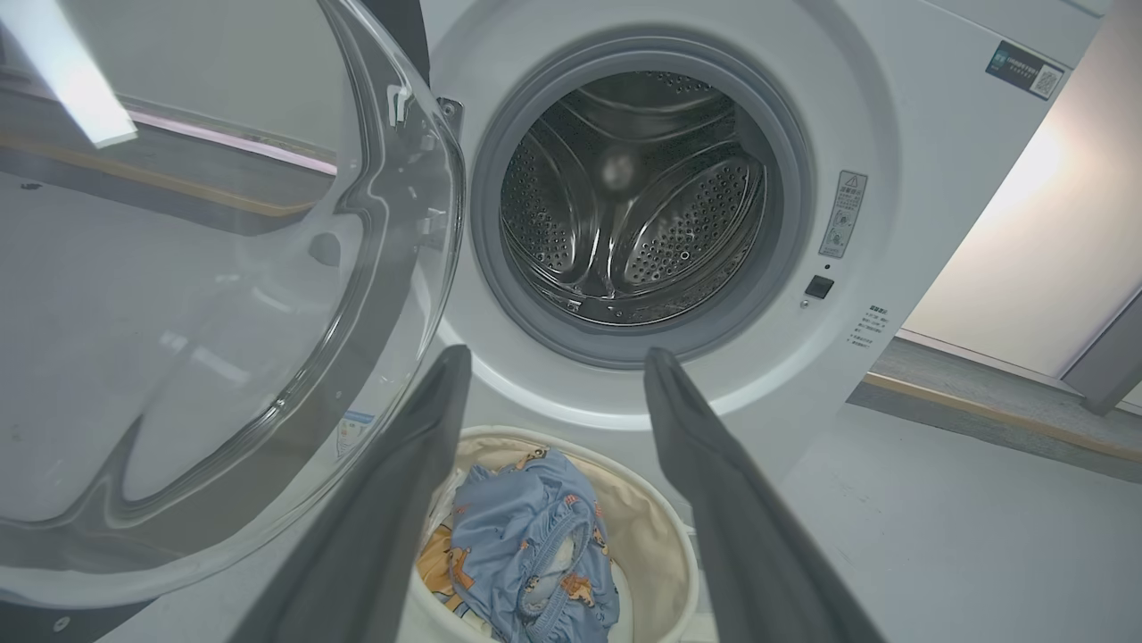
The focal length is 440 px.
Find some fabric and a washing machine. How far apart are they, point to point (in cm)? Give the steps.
Fabric: pixel (525, 510), depth ≈ 46.6 cm
Washing machine: pixel (683, 177), depth ≈ 77.6 cm
Gap in the image plane ≈ 51.0 cm
Depth gap = 77.6 - 46.6 = 31.0 cm
Straight-line distance = sqrt(gap in the image plane^2 + depth gap^2) = sqrt(51.0^2 + 31.0^2) = 59.7 cm
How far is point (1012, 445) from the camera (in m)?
1.281
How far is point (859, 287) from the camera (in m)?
0.456
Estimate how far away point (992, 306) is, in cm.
142.6
